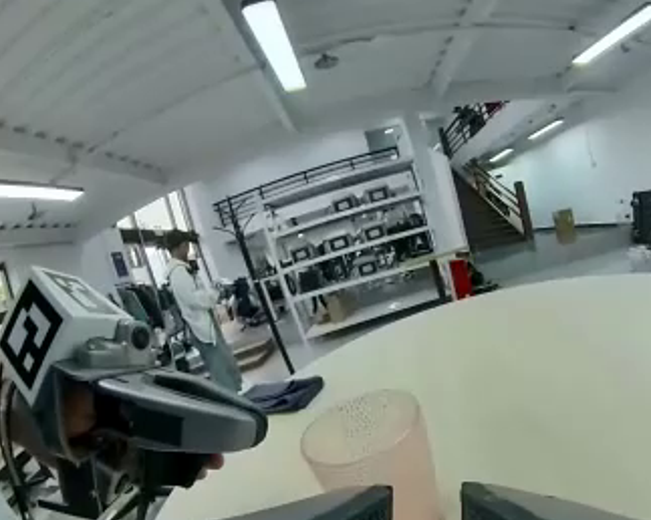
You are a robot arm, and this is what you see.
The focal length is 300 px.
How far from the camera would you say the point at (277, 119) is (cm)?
413.3
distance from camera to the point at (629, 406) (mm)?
169
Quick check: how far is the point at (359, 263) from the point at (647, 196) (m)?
4.202
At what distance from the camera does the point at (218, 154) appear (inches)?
175.6
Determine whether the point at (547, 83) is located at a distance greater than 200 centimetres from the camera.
yes
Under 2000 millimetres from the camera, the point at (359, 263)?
no
